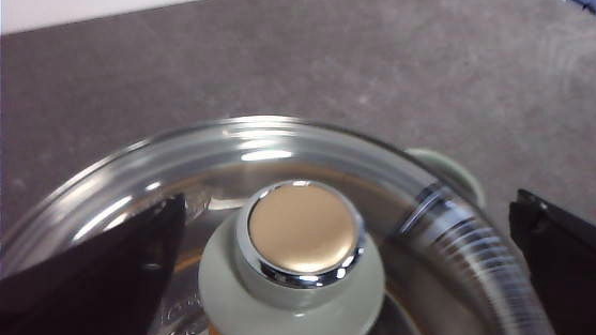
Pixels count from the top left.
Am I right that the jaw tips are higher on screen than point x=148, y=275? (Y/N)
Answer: Y
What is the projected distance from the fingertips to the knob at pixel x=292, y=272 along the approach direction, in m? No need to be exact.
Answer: Around 0.02 m
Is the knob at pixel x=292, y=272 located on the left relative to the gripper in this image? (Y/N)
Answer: Y
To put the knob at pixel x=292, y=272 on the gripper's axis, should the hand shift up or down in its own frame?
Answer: Down
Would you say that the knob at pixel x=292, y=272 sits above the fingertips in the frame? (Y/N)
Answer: N
